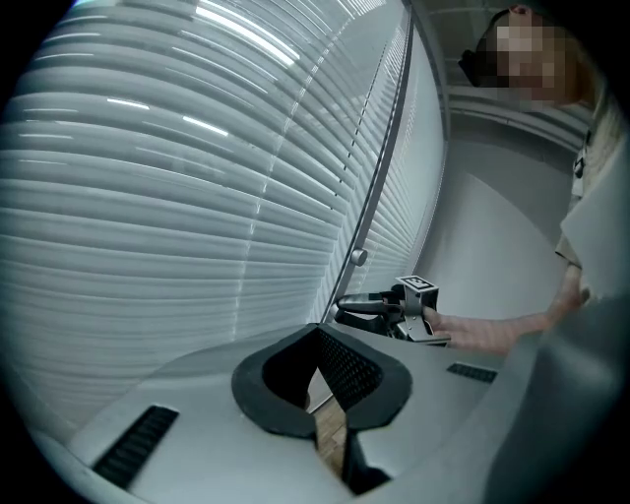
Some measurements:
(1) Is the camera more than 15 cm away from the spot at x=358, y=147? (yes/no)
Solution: yes
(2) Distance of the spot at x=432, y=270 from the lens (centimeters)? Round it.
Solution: 108 cm
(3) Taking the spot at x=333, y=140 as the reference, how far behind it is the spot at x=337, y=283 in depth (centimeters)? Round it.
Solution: 11 cm
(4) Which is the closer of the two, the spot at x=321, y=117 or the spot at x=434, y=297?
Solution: the spot at x=321, y=117
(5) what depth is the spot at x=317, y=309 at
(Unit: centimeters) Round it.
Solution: 32 cm
